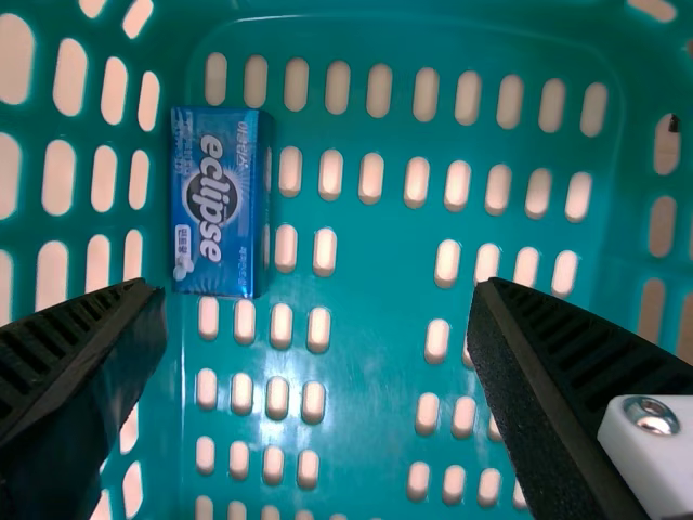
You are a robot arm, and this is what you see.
1. Work out how far the blue box at <218, 207> is from the camera's viewpoint. Round it.
From the lens, the blue box at <218, 207> is about 17 centimeters away.
2. Work out how far point <256, 233> is from the camera's viewpoint. Round it.
From the lens, point <256, 233> is about 17 centimeters away.
3. Work out how far point <251, 339> is from the camera's viewpoint. Round it.
From the lens, point <251, 339> is about 20 centimeters away.
4. Work out how far point <155, 405> is from the camera's viewpoint. Round it.
From the lens, point <155, 405> is about 19 centimeters away.
5. Work out how far point <264, 445> is from the camera's viewpoint. Round it.
From the lens, point <264, 445> is about 21 centimeters away.
